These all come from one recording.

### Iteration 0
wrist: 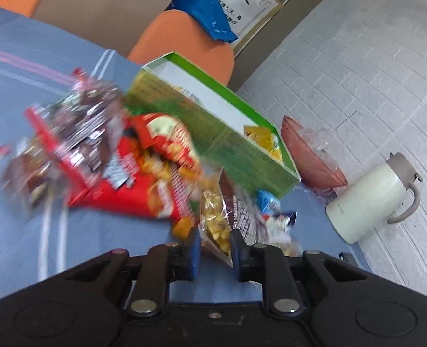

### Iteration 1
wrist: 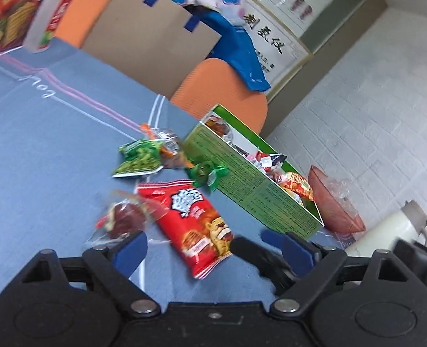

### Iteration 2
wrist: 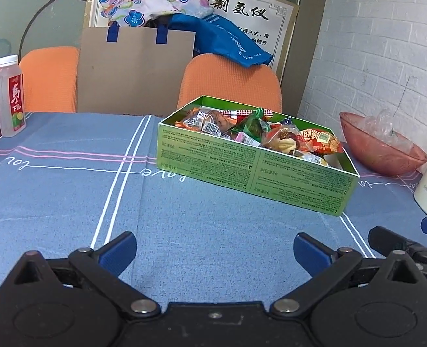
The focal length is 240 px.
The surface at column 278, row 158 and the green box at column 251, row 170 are 36 mm apart.
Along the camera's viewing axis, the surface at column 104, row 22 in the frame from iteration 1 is 615 mm out.
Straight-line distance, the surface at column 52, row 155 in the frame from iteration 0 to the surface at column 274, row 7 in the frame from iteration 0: 1131 mm.
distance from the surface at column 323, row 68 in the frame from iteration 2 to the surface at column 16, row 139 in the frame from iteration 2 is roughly 1089 mm
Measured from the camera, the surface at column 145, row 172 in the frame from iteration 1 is 249 mm away.
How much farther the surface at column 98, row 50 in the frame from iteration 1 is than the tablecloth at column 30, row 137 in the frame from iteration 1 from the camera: 471 mm.
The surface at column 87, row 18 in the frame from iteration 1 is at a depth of 610 mm.
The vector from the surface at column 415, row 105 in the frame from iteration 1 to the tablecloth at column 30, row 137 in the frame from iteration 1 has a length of 1015 mm.
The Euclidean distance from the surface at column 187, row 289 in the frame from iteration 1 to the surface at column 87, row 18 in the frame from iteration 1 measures 846 mm.
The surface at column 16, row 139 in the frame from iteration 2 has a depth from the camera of 326 mm.
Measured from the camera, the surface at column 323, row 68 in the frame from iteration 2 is 909 mm away.
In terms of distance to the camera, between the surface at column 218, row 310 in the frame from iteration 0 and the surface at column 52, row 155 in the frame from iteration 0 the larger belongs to the surface at column 52, row 155 in the frame from iteration 0.
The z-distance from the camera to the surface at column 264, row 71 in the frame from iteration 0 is 1061 mm.
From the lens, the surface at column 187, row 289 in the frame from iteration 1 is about 196 mm away.
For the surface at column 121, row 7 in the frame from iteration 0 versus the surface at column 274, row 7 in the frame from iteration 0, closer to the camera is the surface at column 121, row 7 in the frame from iteration 0.
